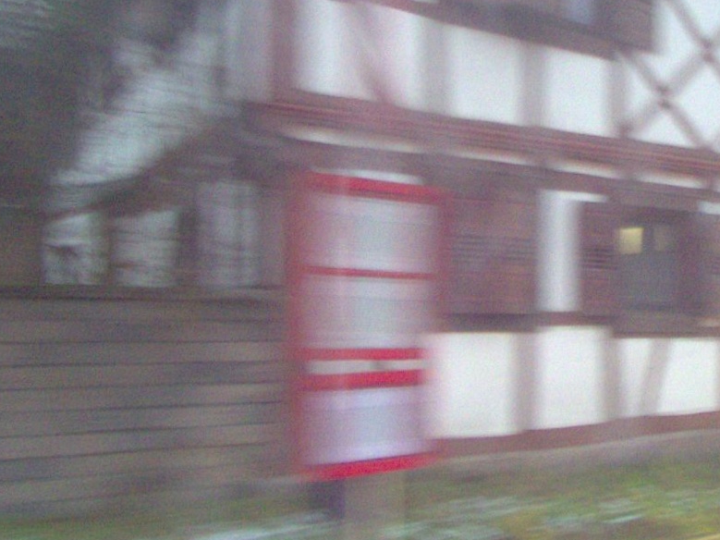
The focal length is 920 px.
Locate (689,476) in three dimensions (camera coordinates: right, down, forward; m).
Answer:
(2.58, 1.55, 6.83)

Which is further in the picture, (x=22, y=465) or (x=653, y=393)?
(x=653, y=393)

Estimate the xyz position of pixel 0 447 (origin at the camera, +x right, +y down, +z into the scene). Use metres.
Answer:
(-2.07, 1.01, 5.72)

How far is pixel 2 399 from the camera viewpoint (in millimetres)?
5717

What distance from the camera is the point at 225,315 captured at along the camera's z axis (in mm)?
5911

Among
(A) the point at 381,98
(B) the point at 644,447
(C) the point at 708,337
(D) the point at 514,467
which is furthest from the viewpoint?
(C) the point at 708,337

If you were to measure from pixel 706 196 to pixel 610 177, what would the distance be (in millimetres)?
1053

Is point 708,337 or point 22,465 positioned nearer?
point 22,465

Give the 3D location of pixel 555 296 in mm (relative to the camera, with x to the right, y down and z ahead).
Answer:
(1605, 201, 7359)

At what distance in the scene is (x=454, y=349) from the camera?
6.90 m

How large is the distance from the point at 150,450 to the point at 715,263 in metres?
5.09

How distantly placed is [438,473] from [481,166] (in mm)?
2267

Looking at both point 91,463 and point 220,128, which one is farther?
point 220,128

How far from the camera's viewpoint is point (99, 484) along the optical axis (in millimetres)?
5853

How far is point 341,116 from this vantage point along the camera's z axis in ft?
21.4

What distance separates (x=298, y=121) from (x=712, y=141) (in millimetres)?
3932

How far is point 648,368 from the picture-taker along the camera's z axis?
770cm

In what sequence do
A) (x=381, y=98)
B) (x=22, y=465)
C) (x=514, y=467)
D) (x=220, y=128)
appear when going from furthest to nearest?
(x=514, y=467), (x=220, y=128), (x=22, y=465), (x=381, y=98)

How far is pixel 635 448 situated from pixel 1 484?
473 cm

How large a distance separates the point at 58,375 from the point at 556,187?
3.97 m

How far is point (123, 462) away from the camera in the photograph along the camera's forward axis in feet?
19.6

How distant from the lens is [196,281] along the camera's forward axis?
547 centimetres

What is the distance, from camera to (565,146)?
289 inches
